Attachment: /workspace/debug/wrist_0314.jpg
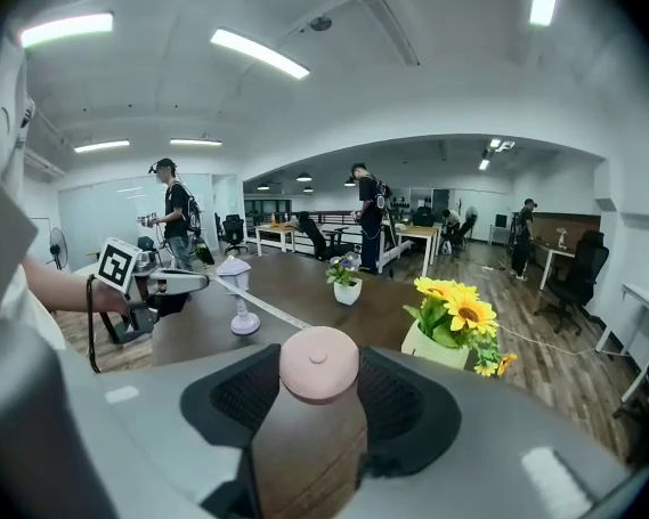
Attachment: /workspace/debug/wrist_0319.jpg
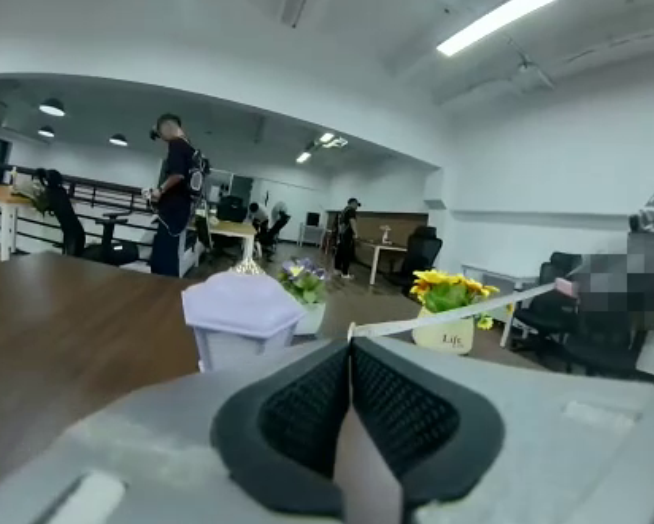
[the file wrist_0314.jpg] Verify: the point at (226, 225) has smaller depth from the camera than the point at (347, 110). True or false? false
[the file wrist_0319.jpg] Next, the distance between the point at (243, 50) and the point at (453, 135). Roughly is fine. 3.1 m
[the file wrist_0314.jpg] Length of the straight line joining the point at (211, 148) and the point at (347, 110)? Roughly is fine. 3.9 m
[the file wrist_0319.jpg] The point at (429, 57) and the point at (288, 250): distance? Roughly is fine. 4.5 m
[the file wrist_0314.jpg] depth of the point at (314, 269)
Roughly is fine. 0.8 m
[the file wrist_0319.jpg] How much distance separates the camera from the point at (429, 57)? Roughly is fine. 2.0 m
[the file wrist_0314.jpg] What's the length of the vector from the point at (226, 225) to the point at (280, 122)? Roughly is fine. 2.7 m
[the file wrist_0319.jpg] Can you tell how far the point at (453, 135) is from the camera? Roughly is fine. 3.0 m
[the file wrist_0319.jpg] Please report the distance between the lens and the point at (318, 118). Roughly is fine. 2.4 m
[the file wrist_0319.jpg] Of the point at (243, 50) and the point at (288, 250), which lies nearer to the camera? the point at (243, 50)
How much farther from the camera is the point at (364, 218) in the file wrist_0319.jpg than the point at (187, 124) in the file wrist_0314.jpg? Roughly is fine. 2.6 m
